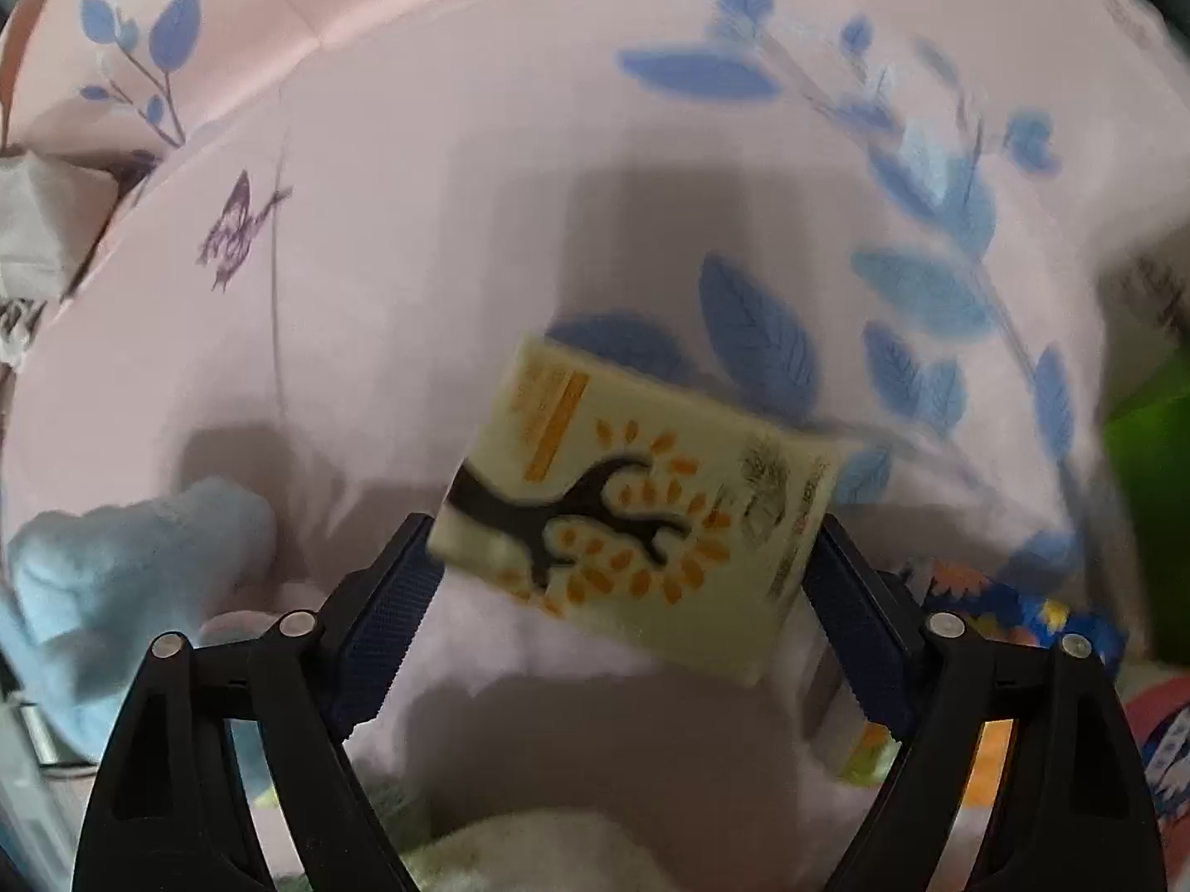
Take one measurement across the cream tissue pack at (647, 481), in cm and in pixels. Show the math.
Physical span: about 5.0 cm
Edges: (589, 629), (684, 388)
Span in pixels = sqrt((684 - 589)^2 + (629 - 388)^2) = 259 px
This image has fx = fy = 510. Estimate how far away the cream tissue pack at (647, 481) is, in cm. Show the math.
Depth = focal length * physical span / span in pixels = 510 * 5.0 / 259 = 9.8 cm
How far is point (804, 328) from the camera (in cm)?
12.3
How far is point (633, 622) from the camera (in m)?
0.086
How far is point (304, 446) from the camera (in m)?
0.130
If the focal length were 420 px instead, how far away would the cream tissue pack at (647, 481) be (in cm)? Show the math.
Depth = focal length * physical span / span in pixels = 420 * 5.0 / 259 = 8.1 cm
